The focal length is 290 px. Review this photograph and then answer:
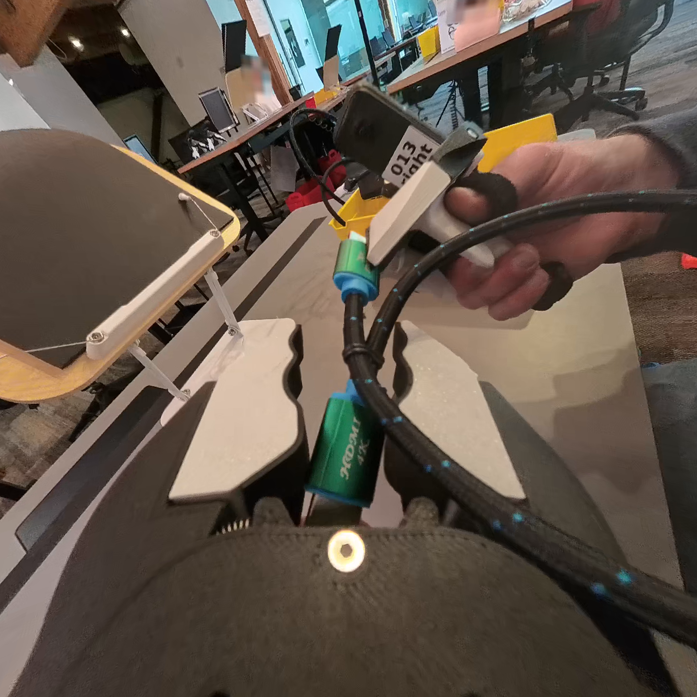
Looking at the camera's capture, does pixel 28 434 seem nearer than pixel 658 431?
No

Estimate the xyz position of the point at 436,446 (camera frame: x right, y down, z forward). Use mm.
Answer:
(21, 23, 70)

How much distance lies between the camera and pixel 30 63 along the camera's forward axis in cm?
470.7

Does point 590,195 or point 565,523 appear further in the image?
point 590,195

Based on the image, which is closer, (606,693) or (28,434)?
(606,693)

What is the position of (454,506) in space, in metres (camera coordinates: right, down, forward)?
(0.023, 0.034, 0.062)

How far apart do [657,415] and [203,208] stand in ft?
1.86

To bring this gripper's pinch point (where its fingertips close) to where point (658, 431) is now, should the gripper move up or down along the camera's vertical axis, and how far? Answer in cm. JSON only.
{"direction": "down", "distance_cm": 7.3}

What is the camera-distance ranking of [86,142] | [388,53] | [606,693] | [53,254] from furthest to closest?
[388,53] → [86,142] → [53,254] → [606,693]

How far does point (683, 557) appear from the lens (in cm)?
19.2

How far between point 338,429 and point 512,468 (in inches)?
1.91

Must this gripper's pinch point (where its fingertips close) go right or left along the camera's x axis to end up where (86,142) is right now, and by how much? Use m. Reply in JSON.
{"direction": "left", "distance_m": 0.364}

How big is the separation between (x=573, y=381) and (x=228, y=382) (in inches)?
11.51

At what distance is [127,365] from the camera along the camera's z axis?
2.32 metres

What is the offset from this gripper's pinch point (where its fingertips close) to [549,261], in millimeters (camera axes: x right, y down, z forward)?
(133, -47, 51)

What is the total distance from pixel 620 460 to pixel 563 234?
16.6 centimetres

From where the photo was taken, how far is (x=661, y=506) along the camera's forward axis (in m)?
0.19

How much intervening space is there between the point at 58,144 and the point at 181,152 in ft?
8.77

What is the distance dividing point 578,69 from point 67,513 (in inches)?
113.01

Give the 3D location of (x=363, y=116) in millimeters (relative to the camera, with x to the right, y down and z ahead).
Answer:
(11, -164, 207)

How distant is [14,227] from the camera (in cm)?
31.9

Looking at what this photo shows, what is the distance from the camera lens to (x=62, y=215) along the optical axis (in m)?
0.34

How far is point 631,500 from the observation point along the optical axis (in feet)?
0.64

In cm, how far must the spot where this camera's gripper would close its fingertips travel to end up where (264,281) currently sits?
57.1

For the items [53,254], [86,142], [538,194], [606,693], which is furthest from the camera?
[86,142]

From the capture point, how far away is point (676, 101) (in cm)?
184.6

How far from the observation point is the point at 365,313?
44.1cm
